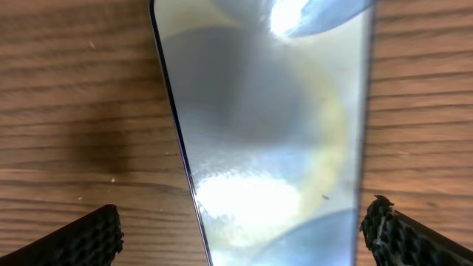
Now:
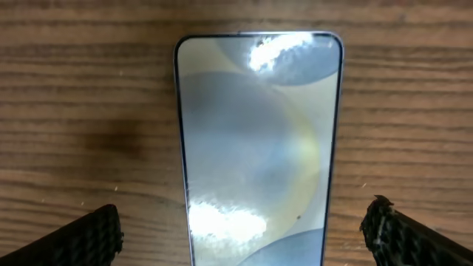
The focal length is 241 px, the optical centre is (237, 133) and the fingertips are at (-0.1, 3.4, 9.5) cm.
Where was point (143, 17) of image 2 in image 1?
out of view
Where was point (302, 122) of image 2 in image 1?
[322, 81]
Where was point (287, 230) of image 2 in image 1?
[312, 212]
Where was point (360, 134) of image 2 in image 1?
[397, 92]
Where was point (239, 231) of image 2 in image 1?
[257, 216]
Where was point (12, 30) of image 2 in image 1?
out of view
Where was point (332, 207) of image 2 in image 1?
[366, 182]
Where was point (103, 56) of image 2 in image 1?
[66, 25]
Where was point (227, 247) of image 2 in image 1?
[243, 235]
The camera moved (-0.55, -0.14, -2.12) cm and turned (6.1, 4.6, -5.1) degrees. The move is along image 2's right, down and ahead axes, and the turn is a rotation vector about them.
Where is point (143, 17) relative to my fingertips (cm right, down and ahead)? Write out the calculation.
Same point in image 1: out of view, so can't triangulate
Depth by eye: about 10.3 cm
Right of the camera = (x - centre x) * depth / focal length = (143 - 237) * 10.3 / 241 = -4.0 cm
Down from the camera = (y - centre y) * depth / focal length = (17 - 133) * 10.3 / 241 = -5.0 cm
From the fingertips = (right, down, depth) - fingertips = (-4.0, -5.0, 10.3) - (-0.1, 3.4, 9.5) = (-3.9, -8.4, 0.8) cm
Between the fingers? no
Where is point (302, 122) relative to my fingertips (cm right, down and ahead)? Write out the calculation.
Same point in image 1: (322, 81)
Lens distortion: small
Without the rotation = (322, 81) rotated by (-6.1, -4.6, 5.1) degrees = (303, 115)
Parallax in y = 115 - 122 = -7 px, too small to triangulate
Depth by eye: about 11.5 cm
Right of the camera = (x - centre x) * depth / focal length = (302 - 237) * 11.5 / 241 = 3.1 cm
Down from the camera = (y - centre y) * depth / focal length = (122 - 133) * 11.5 / 241 = -0.5 cm
From the fingertips = (right, down, depth) - fingertips = (3.1, -0.5, 11.5) - (-0.1, 3.4, 9.5) = (3.2, -3.9, 2.0) cm
Between the fingers? no
